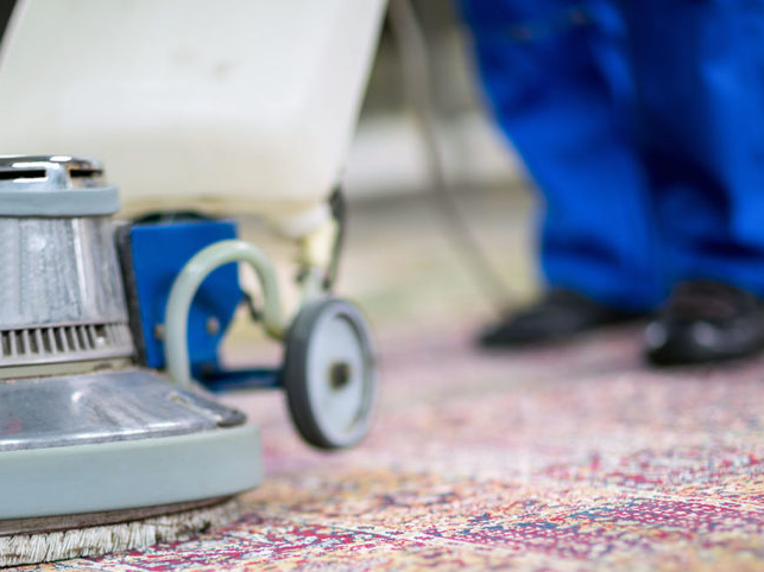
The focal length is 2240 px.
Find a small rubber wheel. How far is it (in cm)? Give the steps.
Location: (330, 373)
Endpoints: (327, 297), (334, 449)
Apparent size = sqrt((334 - 327)**2 + (449 - 297)**2) = 152 px
Actual size ~ 13.3 cm
Depth = focal length * actual size / apparent size = 2240 * 13.3 / 152 = 196.0 cm
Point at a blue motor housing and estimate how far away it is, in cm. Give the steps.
Location: (156, 280)
Endpoints: (164, 222), (201, 380)
Apparent size = sqrt((201 - 164)**2 + (380 - 222)**2) = 162 px
Actual size ~ 13.9 cm
Depth = focal length * actual size / apparent size = 2240 * 13.9 / 162 = 192.2 cm
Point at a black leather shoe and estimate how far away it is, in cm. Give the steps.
Location: (553, 321)
Endpoints: (480, 335), (645, 312)
Apparent size = sqrt((645 - 480)**2 + (335 - 312)**2) = 167 px
Actual size ~ 22.2 cm
Depth = focal length * actual size / apparent size = 2240 * 22.2 / 167 = 297.8 cm
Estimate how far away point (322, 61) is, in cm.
193.6
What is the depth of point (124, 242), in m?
1.893
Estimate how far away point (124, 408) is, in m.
1.780
